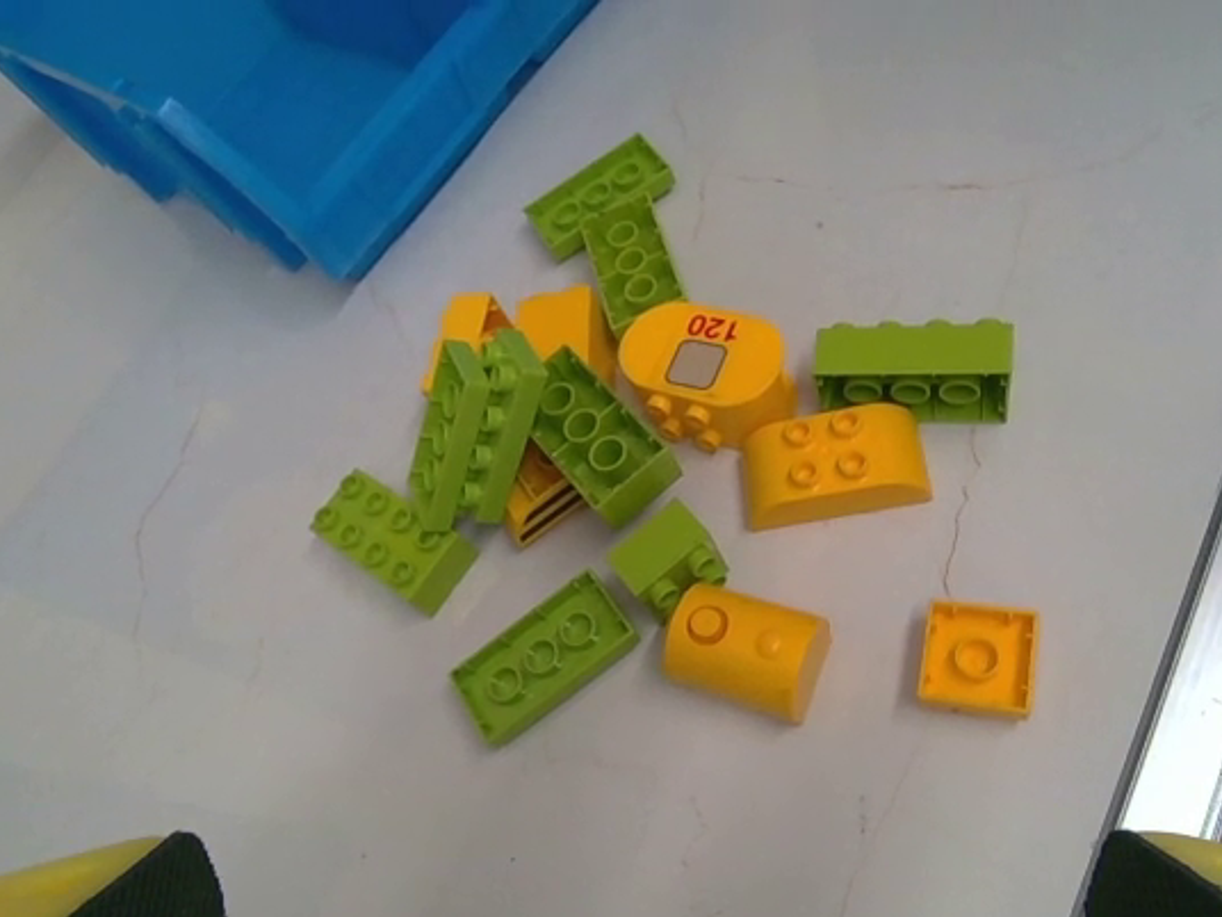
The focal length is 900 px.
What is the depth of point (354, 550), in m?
0.349
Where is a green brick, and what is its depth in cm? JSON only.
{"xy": [625, 172], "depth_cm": 40.2}
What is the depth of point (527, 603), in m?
0.337
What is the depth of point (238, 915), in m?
0.321
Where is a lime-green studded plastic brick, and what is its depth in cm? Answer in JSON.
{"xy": [575, 633], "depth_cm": 31.7}
